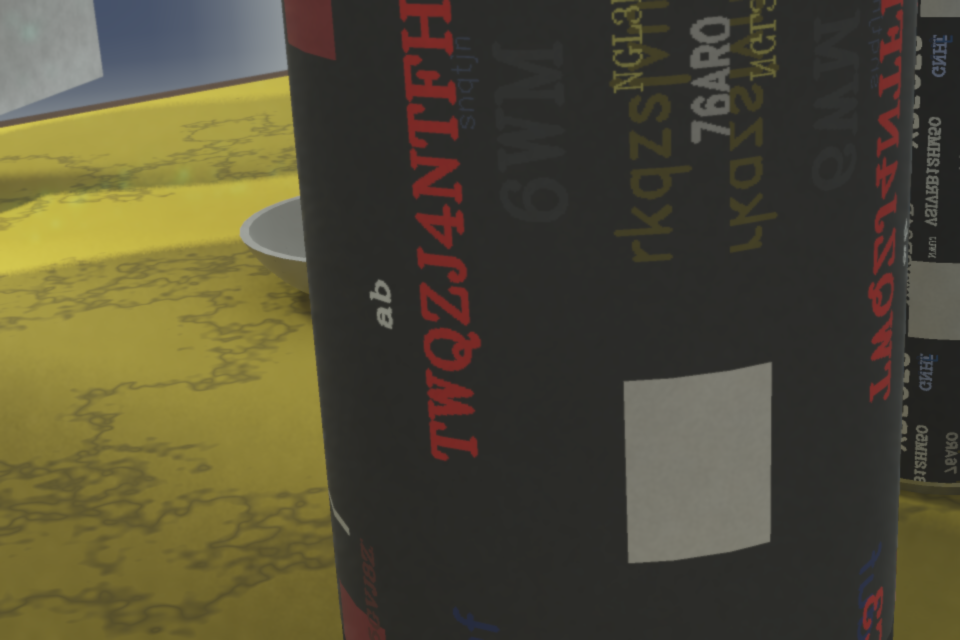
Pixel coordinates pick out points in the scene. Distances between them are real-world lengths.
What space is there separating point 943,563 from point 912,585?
0.040 ft

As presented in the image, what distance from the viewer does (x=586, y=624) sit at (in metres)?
0.210

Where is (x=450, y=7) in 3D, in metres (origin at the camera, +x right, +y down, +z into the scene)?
(-0.003, -0.037, 0.186)

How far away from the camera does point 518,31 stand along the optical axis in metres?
0.184

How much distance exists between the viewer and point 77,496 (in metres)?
0.394

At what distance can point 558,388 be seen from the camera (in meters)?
0.199

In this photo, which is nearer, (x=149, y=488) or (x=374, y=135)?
(x=374, y=135)

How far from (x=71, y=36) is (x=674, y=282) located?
5471 millimetres

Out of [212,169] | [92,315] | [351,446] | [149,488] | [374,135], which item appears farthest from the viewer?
[212,169]

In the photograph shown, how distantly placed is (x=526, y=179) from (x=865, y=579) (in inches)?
3.16

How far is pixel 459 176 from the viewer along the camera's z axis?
19.3cm

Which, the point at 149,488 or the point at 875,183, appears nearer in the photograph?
the point at 875,183

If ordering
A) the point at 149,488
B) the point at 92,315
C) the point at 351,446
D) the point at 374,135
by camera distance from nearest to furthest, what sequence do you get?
the point at 374,135 → the point at 351,446 → the point at 149,488 → the point at 92,315

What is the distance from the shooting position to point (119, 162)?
2.391 feet

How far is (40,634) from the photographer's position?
13.07 inches

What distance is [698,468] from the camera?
0.202m

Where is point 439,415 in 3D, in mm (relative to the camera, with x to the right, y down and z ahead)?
(-5, 12, 207)

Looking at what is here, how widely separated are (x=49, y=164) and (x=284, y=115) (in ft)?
0.418

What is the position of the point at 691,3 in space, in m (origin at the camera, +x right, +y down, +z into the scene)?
(0.024, -0.036, 0.183)

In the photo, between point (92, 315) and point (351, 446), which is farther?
point (92, 315)

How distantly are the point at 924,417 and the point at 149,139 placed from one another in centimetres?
49.9

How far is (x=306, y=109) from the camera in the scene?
21.2 cm

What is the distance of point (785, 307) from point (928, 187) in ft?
0.514
